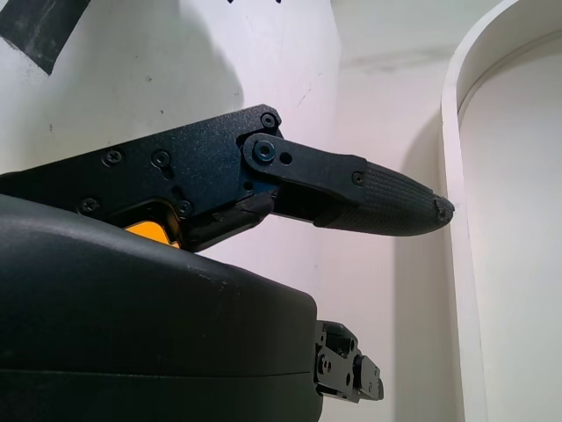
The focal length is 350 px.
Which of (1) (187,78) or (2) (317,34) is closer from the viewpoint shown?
(1) (187,78)

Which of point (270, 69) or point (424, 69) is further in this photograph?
point (424, 69)

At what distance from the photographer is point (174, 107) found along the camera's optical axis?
292 mm

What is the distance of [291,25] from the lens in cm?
56.6

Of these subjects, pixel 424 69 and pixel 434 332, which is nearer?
pixel 434 332

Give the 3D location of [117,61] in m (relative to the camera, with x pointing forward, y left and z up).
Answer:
(0.234, 0.117, 0.102)

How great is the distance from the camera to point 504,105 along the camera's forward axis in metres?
0.840

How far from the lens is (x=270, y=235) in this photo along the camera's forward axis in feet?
1.568

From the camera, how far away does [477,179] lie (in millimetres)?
778

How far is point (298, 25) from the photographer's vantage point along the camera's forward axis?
59.5cm

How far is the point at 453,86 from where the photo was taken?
745mm

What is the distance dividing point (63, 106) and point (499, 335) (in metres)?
0.740

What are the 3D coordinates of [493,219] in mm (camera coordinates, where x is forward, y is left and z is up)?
(731, -437, -16)

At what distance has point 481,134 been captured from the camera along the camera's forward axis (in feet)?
2.705

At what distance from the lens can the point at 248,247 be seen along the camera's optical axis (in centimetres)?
41.8

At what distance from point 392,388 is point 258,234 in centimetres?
39.4

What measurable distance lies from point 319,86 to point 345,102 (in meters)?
0.175

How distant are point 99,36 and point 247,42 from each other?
0.761 ft

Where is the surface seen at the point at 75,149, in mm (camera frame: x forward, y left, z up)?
(203, 126, 37)

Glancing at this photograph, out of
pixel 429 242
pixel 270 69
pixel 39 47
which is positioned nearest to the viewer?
pixel 39 47

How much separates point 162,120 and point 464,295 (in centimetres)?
49.5

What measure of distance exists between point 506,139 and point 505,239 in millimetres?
254

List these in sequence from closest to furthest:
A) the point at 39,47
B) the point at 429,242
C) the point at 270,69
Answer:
the point at 39,47 < the point at 270,69 < the point at 429,242
